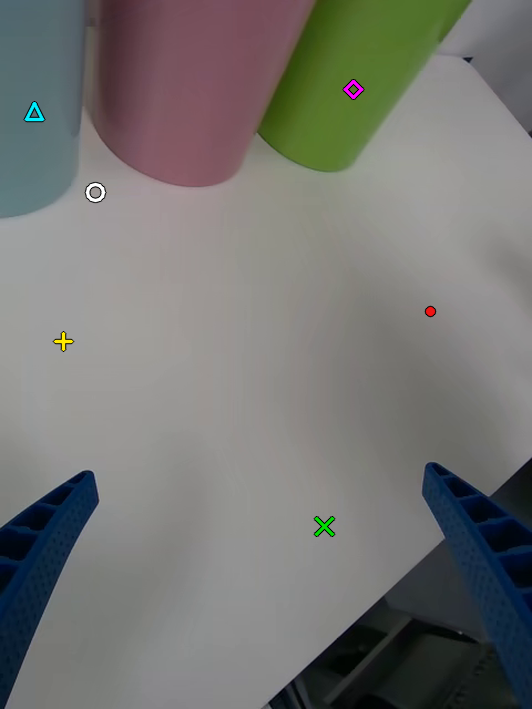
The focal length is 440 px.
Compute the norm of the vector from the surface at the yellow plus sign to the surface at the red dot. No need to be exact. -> Around 357 millimetres, point to point.
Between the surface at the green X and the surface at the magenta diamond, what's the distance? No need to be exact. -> Roughly 394 millimetres.
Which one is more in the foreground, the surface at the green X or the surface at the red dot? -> Pretty sure it's the surface at the green X.
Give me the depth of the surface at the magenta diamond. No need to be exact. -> Maybe 413 millimetres.
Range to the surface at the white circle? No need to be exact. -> Roughly 372 millimetres from the viewpoint.
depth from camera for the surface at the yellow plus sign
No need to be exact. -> Around 303 millimetres.
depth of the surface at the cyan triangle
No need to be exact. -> About 270 millimetres from the camera.
